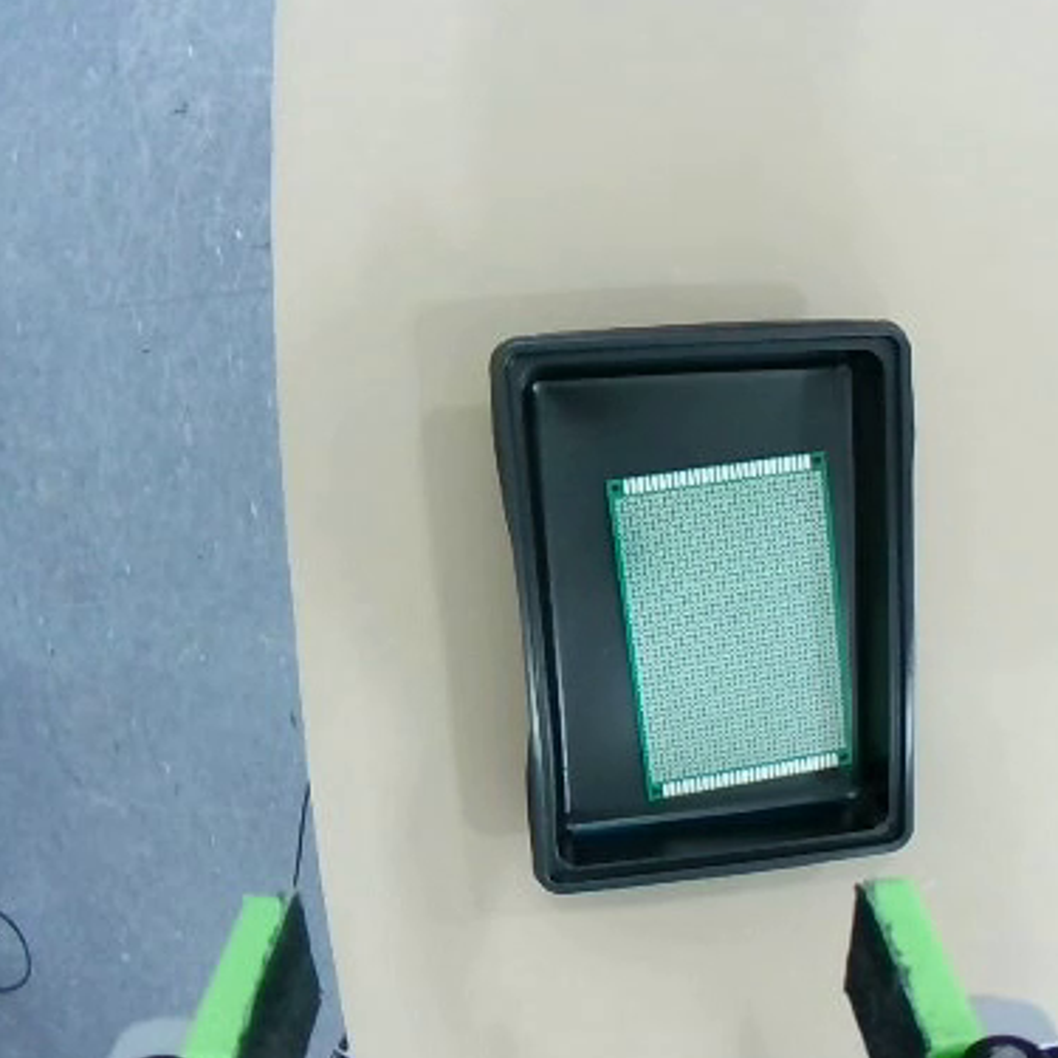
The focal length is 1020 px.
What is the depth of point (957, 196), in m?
0.346
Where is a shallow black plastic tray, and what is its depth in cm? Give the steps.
Pixel: (596, 410)
Edges: (697, 328), (731, 869)
Size in the image = √((731 − 697)² + (869 − 328)²) = 542 px
Real size ≈ 18.7 cm
Depth = focal length × real size ÷ size in the image = 1020 × 18.7 ÷ 542 = 35.2 cm
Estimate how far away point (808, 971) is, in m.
0.395
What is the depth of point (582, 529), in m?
0.349
